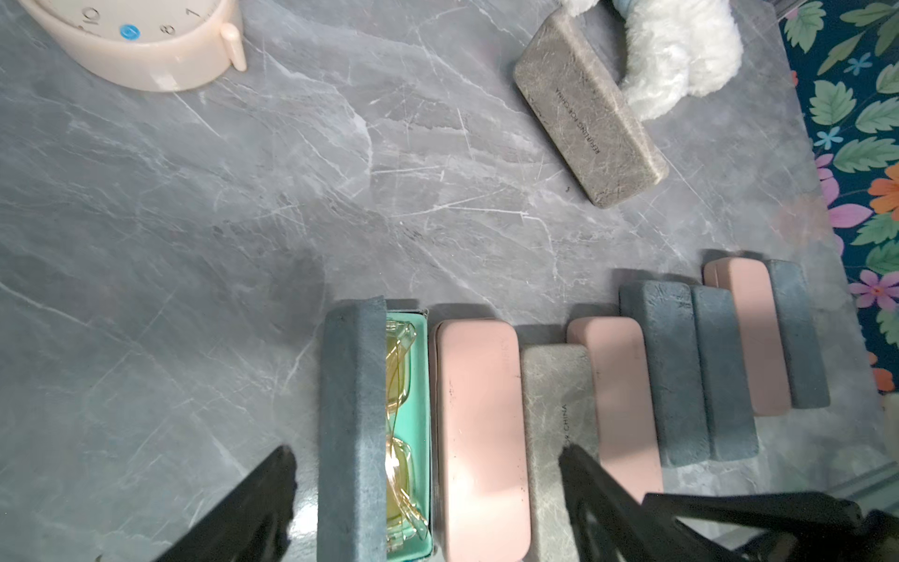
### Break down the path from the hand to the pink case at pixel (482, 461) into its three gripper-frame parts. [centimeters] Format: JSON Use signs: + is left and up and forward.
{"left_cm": -3.4, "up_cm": -12.2, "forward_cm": 8.6}

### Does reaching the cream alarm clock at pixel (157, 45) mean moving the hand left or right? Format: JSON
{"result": "left"}

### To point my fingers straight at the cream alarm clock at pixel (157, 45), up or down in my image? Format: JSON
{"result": "up"}

